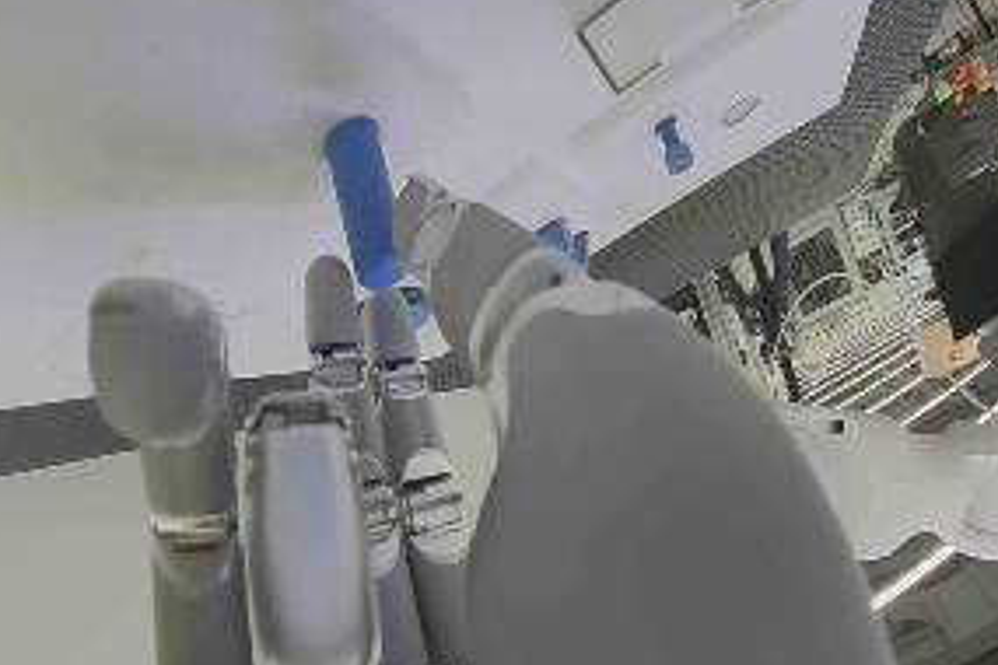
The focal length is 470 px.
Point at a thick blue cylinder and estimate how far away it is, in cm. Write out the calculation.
Pixel: (355, 145)
Opposite edges: (349, 122), (382, 290)
Apparent size = √((382 - 349)² + (290 - 122)²) = 171 px
Physical size ≈ 4.3 cm
Distance from the camera = focal length × physical size / apparent size = 470 × 4.3 / 171 = 11.8 cm
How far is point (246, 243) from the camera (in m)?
0.160
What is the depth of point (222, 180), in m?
0.125
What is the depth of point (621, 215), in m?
0.298
